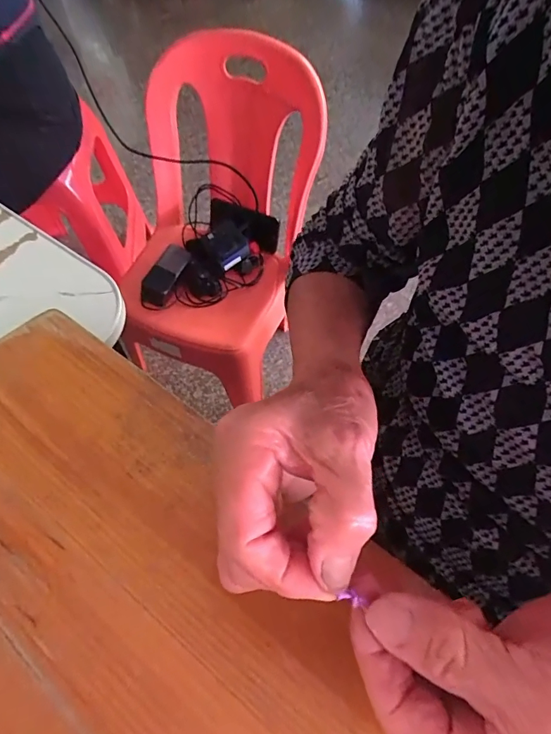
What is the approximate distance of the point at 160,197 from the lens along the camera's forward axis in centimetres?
89.6

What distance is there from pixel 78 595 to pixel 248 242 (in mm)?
804

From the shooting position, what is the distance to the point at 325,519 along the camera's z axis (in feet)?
0.509

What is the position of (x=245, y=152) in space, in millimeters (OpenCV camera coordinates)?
(-59, -423, 841)

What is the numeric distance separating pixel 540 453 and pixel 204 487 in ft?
0.604

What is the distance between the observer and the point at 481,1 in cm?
19.2

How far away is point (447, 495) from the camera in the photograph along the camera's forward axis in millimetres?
299

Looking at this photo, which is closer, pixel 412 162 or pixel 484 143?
pixel 484 143

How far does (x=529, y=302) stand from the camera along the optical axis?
209mm

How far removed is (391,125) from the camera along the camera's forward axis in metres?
0.245

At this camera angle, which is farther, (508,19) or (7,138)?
(7,138)

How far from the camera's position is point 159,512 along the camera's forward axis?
238 mm

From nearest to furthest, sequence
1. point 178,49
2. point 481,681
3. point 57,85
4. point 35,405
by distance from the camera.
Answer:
1. point 481,681
2. point 35,405
3. point 178,49
4. point 57,85

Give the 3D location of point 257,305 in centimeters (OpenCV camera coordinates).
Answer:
(-3.7, -12.5, 87.4)

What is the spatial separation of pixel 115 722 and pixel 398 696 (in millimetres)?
127

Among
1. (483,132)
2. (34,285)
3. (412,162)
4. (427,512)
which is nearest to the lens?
(483,132)

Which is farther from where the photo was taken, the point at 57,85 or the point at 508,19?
the point at 57,85

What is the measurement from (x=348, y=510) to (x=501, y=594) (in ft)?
0.745

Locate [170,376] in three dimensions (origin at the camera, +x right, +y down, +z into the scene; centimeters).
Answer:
(-28.8, 2.5, 116.3)

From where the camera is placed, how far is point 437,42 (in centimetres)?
21.4

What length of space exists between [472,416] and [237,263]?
0.729 m

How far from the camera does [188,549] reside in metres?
0.229

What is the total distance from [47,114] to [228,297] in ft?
1.628
